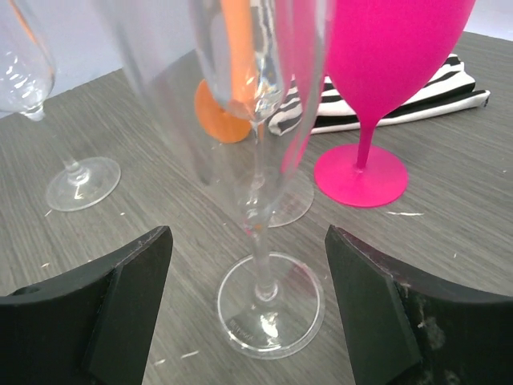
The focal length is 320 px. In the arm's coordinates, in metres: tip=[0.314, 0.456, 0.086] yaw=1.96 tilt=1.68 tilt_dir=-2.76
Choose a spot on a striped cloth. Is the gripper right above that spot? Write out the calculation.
Striped cloth: pixel (450, 92)
Going straight down, the gripper lands at: (258, 301)
Gap right in the image ≈ 0.188 m
Gap up in the image ≈ 0.187 m
Image right, in the arm's axes = (cos(yaw), sin(yaw)) = (cos(1.96), sin(1.96)) = (-0.379, 0.925)
Image up, in the arm's axes = (-sin(yaw), cos(yaw)) = (-0.925, -0.379)
Move = gap right × image right + gap up × image up = 0.188 × (-0.379, 0.925) + 0.187 × (-0.925, -0.379) = (-0.244, 0.103) m
New position = tip + move = (0.314, 0.456) + (-0.244, 0.103) = (0.070, 0.559) m
Length of the move = √((-0.244)² + 0.103²) = 0.265 m
Lined up (within 0.02 m)? 0.265 ≥ 0.02, so no
